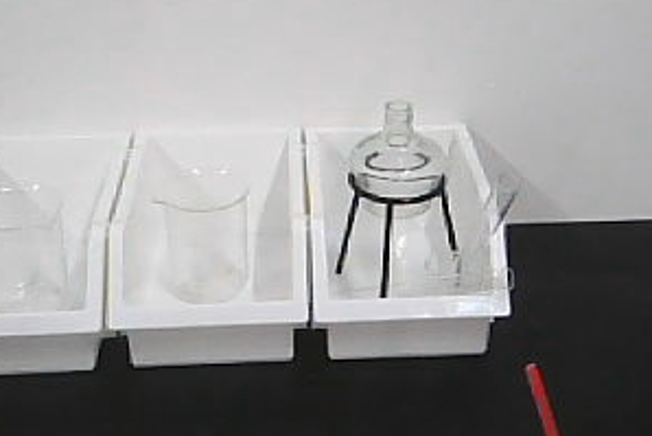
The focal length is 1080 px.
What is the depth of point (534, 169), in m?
1.050
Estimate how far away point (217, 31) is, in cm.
97.3
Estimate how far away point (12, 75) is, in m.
0.975
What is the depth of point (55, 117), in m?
0.993
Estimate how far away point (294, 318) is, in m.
0.832
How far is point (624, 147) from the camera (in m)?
1.047
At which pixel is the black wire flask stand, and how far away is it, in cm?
(386, 231), 103.7 cm
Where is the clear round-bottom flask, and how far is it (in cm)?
(394, 174), 90.2 cm
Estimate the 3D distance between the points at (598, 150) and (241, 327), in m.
0.410
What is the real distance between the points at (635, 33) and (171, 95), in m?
0.434
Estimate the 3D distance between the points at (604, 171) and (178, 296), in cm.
42.8
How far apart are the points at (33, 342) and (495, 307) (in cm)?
36.1
